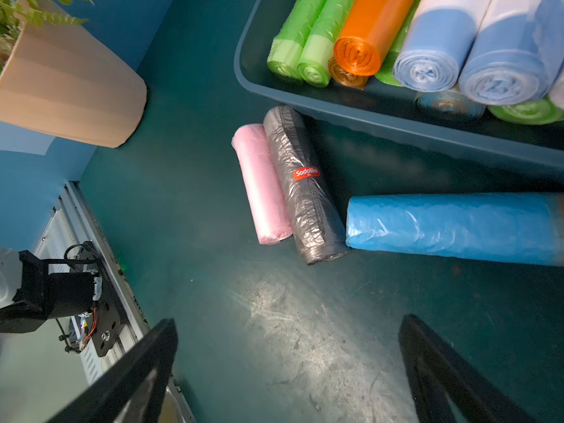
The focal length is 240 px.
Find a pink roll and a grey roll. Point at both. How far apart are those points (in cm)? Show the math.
Pink roll: pixel (251, 143), depth: about 26.9 cm
Grey roll: pixel (317, 224), depth: about 20.5 cm
Gap across the image: about 10.2 cm
Depth gap = 26.9 - 20.5 = 6.4 cm
Straight-line distance = sqrt(gap across the image^2 + depth gap^2) = sqrt(10.2^2 + 6.4^2) = 12.0 cm
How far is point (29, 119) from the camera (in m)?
0.362
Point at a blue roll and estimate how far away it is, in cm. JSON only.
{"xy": [481, 226], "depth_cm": 15.5}
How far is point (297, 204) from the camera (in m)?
0.219
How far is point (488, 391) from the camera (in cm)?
6.1
